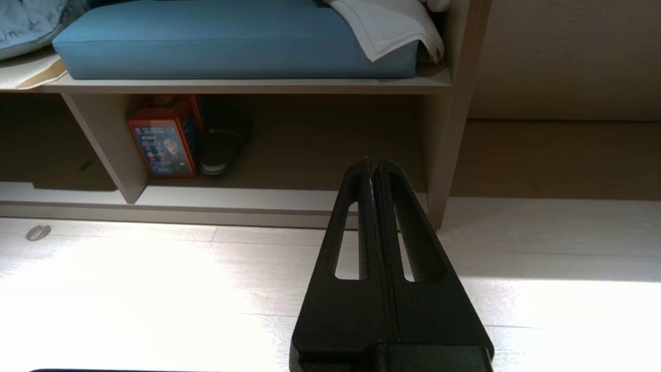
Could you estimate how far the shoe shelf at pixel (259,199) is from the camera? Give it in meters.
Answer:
0.986 meters.
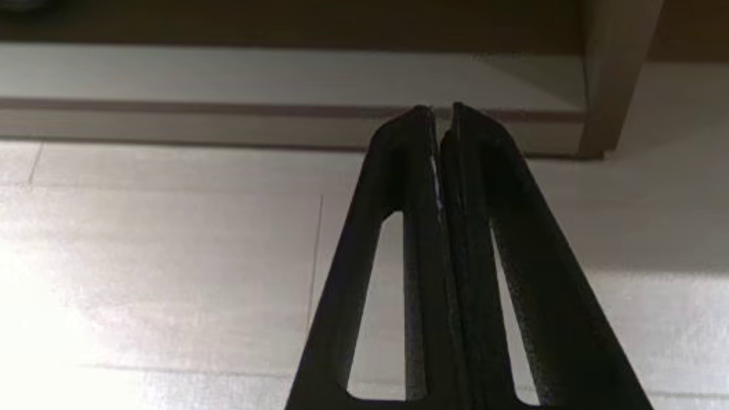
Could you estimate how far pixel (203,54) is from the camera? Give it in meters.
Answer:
0.915 meters.
